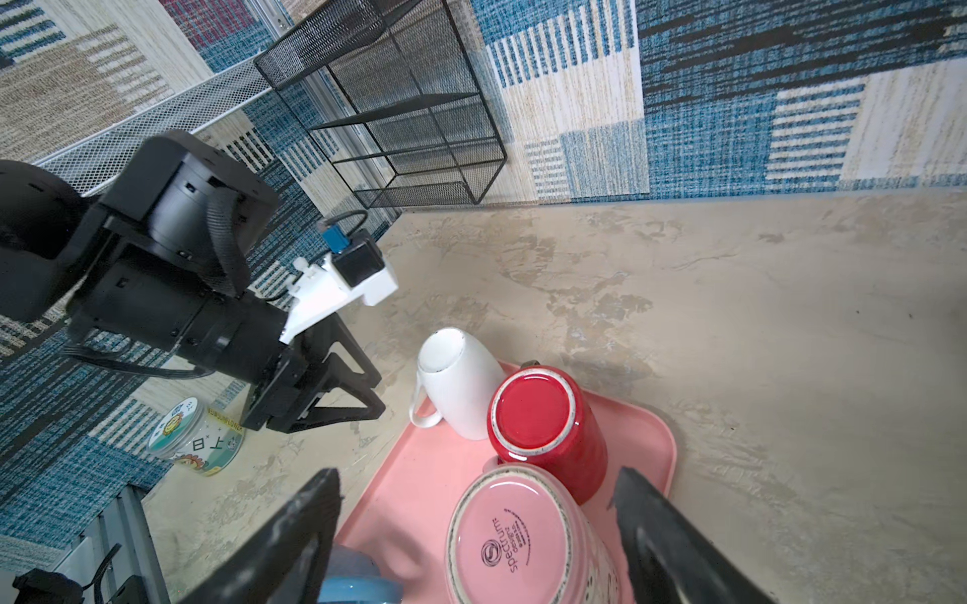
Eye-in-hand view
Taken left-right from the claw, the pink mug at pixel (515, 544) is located 2.3 centimeters to the right.
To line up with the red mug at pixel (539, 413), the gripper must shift right.
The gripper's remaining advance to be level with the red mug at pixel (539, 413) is 13.8 centimeters.
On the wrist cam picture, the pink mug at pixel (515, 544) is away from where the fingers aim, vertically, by 11.4 centimeters down.
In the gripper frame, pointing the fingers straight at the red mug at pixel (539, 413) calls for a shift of 5.1 centimeters to the right and 10.9 centimeters down.
